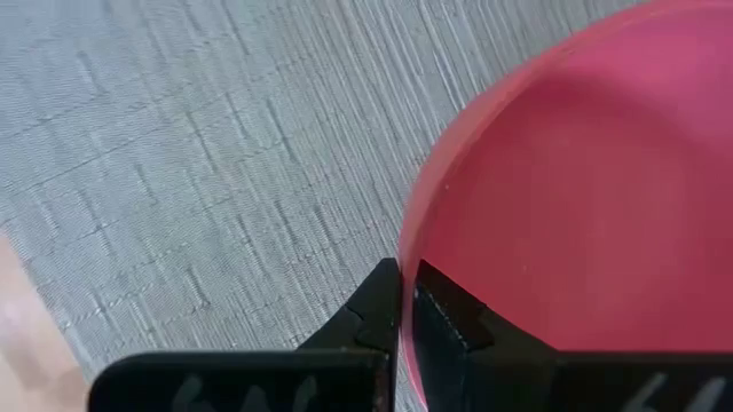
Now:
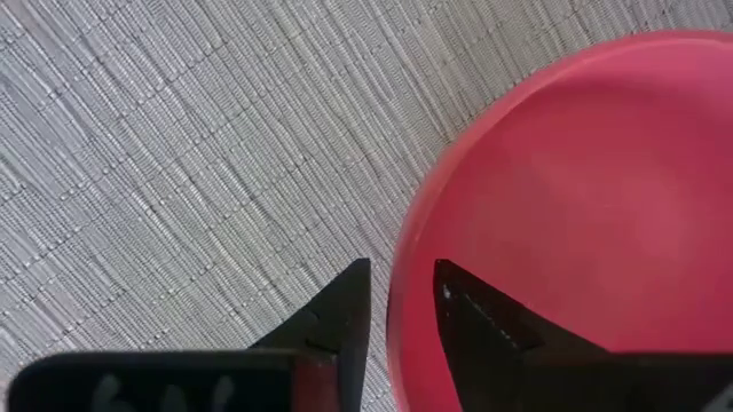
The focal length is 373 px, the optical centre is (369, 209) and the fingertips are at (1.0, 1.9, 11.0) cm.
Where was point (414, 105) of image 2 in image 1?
[438, 85]
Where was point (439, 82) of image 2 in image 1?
[464, 70]
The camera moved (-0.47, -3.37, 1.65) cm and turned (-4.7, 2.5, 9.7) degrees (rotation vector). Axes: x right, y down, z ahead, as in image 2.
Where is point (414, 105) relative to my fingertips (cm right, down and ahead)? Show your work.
Match in image 1: (438, 85)
Lens distortion: small
Without the rotation = (438, 85) rotated by (4.7, -2.5, -9.7) degrees = (398, 42)
Shift in y = 42 - 105 = -63 px
Pixels from centre = 42 - 209 = -167 px
Depth = (focal length × move down - pixels from centre × move ahead) / shift = (373 × (-3.37) - (-167) × 1.65) / (-63) = (-1257.01 - (-275.55)) / (-63) = -981.46 / (-63) = 15.6 cm
Right of the camera = (x - centre x) × depth / focal length = (414 - 369) × 15.6 / 373 = 1.9 cm
Down from the camera = (y - centre y) × depth / focal length = (105 - 209) × 15.6 / 373 = -4.3 cm
Offset = (right, down, depth) - fingertips = (1.9, -4.3, 15.6) - (1.0, 1.9, 11.0) = (0.9, -6.2, 4.6) cm
Between the fingers? no
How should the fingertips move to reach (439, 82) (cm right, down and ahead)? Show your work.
Match in image 1: (464, 70)
Lens distortion: small
Without the rotation = (464, 70) rotated by (4.7, -2.5, -9.7) degrees = (422, 22)
Shift in y = 22 - 82 = -60 px
Pixels from centre = 22 - 209 = -187 px
Depth = (focal length × move down - pixels from centre × move ahead) / shift = (373 × (-3.37) - (-187) × 1.65) / (-60) = (-1257.01 - (-308.55)) / (-60) = -948.46 / (-60) = 15.8 cm
Right of the camera = (x - centre x) × depth / focal length = (439 - 369) × 15.8 / 373 = 3.0 cm
Down from the camera = (y - centre y) × depth / focal length = (82 - 209) × 15.8 / 373 = -5.4 cm
Offset = (right, down, depth) - fingertips = (3.0, -5.4, 15.8) - (1.0, 1.9, 11.0) = (2.0, -7.3, 4.8) cm
Between the fingers? no
